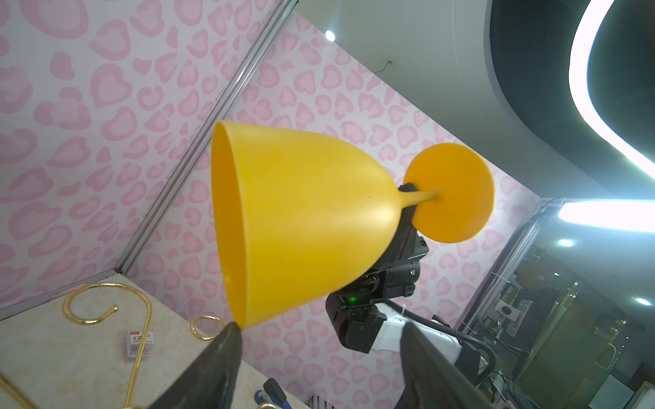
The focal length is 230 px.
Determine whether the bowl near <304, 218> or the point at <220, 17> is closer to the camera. I'd say the bowl near <304, 218>.
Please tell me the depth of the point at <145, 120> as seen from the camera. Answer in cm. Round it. The point at <145, 120> sits about 51 cm away.
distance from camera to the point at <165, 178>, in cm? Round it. Its depth is about 69 cm.
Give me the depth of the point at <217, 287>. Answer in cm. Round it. Close to 75 cm.
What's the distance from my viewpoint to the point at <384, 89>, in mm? Maybe 756 mm.
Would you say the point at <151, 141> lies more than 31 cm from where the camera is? yes
